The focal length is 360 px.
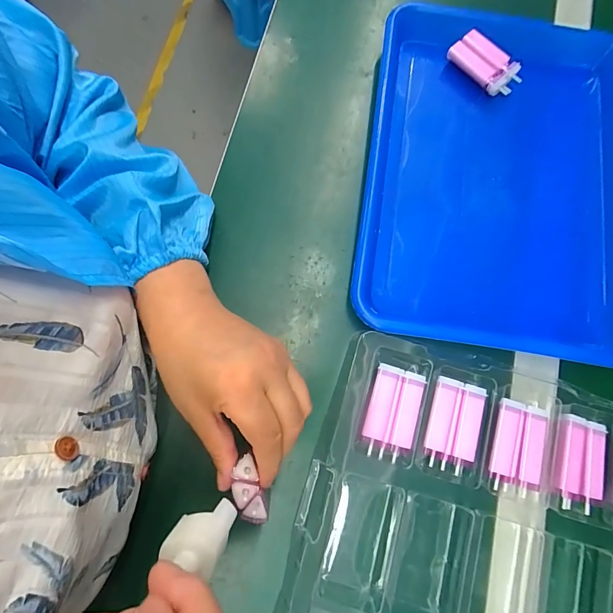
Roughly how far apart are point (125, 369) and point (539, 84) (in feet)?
1.507

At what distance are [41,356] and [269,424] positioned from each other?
4.97 inches

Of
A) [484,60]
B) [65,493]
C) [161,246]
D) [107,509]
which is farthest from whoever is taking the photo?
[484,60]

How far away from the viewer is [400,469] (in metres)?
0.276

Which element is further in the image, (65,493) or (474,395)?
(474,395)

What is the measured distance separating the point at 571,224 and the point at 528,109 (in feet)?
0.402

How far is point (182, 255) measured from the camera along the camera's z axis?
27.1 cm

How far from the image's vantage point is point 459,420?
0.288 m

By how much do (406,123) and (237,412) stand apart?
32.8 cm

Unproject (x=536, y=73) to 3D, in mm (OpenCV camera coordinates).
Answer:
(232, -235, 366)

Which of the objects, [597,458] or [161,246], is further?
[597,458]

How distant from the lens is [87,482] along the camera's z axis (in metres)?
0.197

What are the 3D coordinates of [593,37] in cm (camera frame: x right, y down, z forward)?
(29.1, -27.3, 36.8)

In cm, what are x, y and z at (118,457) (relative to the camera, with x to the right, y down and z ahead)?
(-11.7, 9.4, 22.6)

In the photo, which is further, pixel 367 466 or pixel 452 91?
pixel 452 91

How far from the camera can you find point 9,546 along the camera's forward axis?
0.540ft

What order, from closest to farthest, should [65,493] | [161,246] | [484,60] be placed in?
[65,493] < [161,246] < [484,60]

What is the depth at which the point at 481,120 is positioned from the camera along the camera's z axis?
36.6 centimetres

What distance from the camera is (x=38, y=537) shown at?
0.174 meters

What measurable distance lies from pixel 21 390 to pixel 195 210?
17.7 centimetres

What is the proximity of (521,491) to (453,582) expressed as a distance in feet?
0.288

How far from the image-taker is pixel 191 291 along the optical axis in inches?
10.24

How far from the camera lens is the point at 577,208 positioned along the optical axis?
14.29 inches
